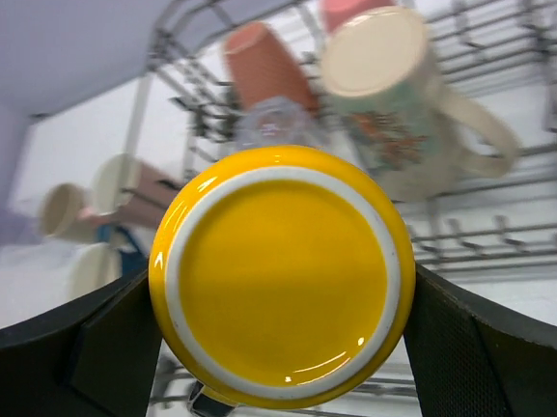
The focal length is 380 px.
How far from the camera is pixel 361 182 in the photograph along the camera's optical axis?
105 millimetres

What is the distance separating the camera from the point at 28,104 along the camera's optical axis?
0.849 m

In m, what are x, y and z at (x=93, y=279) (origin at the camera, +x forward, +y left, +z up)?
(0.437, 0.213, -0.081)

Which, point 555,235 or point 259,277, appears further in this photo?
point 555,235

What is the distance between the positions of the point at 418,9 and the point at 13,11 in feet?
2.062

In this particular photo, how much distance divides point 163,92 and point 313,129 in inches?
16.24

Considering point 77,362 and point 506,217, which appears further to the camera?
point 506,217

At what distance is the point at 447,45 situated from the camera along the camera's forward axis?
1.355ft

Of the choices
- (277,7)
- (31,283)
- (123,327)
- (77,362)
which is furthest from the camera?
(31,283)

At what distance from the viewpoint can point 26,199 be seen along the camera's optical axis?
76.2 cm

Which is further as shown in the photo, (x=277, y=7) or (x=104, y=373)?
(x=277, y=7)

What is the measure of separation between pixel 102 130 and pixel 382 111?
0.614 meters

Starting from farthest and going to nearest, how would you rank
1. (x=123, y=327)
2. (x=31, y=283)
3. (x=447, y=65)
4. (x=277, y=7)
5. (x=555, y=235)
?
(x=31, y=283) → (x=277, y=7) → (x=447, y=65) → (x=555, y=235) → (x=123, y=327)

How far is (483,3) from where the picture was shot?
1.330 feet

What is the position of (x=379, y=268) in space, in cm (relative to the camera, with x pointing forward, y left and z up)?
(10.5, -2.8, -1.7)

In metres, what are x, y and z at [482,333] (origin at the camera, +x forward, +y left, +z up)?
(0.072, -0.039, -0.024)

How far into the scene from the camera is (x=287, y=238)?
0.344 ft

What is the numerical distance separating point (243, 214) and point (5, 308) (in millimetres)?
759

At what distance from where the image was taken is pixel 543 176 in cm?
32.5

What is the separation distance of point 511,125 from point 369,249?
0.330 m

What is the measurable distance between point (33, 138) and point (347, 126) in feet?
2.687

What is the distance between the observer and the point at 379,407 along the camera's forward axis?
1.091 ft

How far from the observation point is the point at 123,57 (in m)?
0.703
